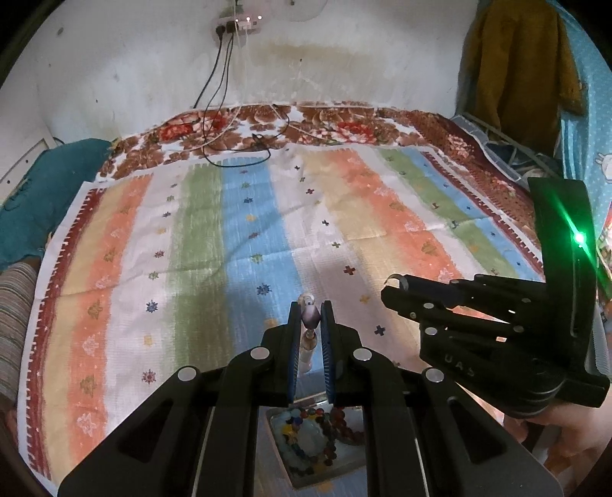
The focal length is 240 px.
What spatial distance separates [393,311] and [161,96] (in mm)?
1040

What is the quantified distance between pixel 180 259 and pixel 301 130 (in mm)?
617

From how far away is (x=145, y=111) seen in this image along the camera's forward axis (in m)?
0.645

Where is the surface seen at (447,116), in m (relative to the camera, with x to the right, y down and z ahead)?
(0.785, -0.781, 1.012)

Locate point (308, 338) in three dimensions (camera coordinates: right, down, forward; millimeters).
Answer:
(-1, 44, 117)

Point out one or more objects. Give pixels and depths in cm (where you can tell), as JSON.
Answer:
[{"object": "metal tray", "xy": [337, 468]}, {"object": "floral blanket", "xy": [268, 126], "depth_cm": 75.6}, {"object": "teal pillow", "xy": [38, 199]}, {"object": "striped cloth", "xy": [249, 237], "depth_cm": 42.3}]

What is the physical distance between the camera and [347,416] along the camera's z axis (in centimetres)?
23.0

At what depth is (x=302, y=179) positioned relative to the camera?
22.09 inches

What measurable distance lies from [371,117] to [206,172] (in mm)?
726

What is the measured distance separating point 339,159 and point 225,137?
40.2cm

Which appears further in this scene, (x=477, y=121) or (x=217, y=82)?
(x=477, y=121)

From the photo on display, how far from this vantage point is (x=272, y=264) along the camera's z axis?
38.4 centimetres

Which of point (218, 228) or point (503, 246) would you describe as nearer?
point (218, 228)

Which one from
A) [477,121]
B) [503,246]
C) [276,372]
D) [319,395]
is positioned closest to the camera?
[276,372]

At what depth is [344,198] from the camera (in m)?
0.526

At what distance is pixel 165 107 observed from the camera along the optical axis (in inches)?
26.43

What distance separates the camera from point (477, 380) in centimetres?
7.2

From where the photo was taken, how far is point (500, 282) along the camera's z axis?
0.139m
